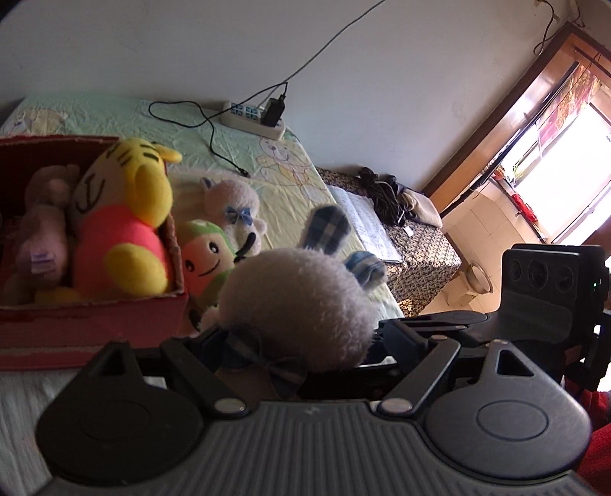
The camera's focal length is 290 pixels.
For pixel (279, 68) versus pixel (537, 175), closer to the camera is pixel (279, 68).
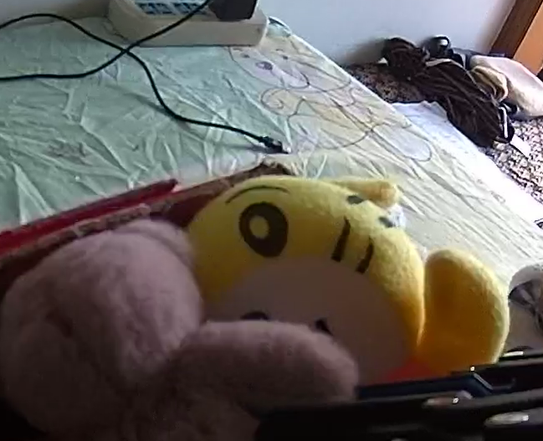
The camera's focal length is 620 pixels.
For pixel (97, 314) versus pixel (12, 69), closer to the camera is pixel (97, 314).
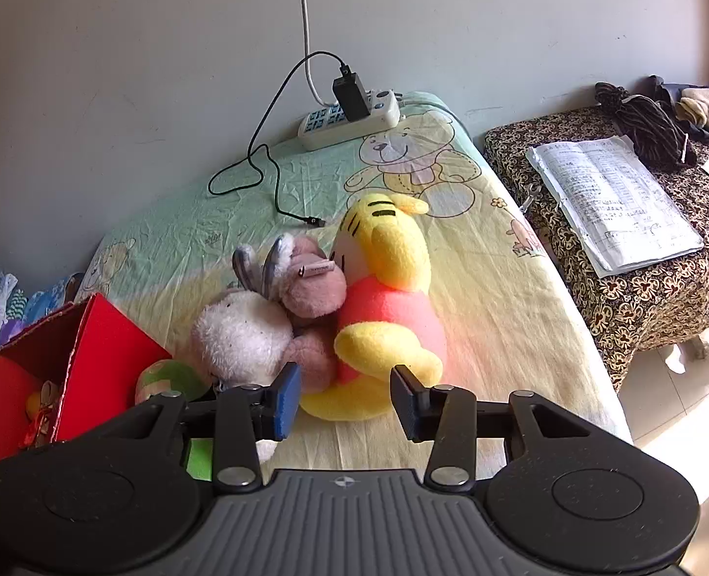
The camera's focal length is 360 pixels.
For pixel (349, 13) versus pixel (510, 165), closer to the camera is pixel (349, 13).
